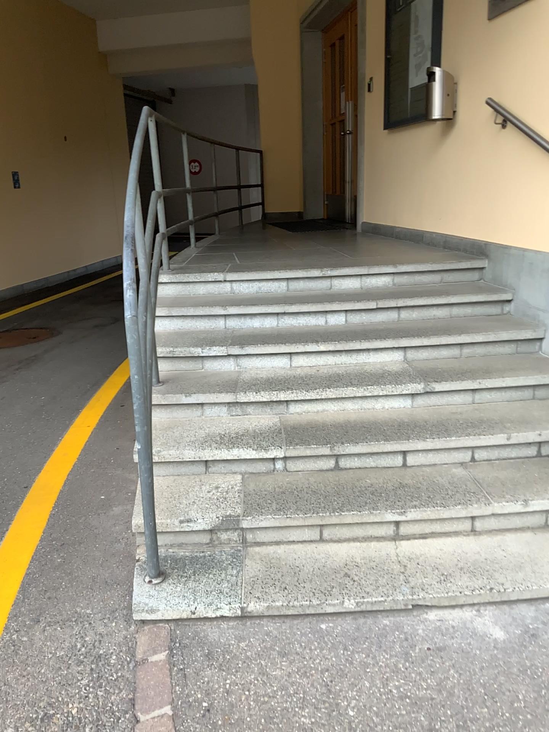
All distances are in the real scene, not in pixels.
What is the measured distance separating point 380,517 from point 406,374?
2.94 ft

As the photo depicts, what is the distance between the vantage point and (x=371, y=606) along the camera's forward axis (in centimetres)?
207

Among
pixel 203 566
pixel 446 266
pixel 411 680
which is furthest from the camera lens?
pixel 446 266

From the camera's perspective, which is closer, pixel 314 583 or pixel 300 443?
pixel 314 583

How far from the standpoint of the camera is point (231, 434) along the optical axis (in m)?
2.75

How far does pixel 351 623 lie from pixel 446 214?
121 inches

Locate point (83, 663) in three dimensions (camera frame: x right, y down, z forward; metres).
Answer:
(-0.61, 0.99, 1.96)

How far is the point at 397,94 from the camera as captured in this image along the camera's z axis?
15.8 ft

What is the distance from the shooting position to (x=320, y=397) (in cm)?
294

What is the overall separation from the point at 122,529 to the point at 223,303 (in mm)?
1397

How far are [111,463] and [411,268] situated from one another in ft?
7.25

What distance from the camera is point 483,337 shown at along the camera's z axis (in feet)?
10.7

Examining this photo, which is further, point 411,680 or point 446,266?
point 446,266

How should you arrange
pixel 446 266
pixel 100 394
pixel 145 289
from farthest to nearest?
pixel 100 394 > pixel 446 266 > pixel 145 289

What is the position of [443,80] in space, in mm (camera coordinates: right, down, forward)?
(1152, -1885, 4121)

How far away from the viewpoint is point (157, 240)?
3.47 meters

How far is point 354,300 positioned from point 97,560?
1.98 metres

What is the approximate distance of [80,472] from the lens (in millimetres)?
3188

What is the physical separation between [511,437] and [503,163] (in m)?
1.70

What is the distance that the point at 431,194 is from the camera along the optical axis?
446 centimetres

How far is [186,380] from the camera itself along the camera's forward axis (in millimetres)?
3043

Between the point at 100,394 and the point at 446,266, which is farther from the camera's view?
the point at 100,394

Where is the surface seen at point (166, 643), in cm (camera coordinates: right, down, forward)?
(-35, 94, 200)
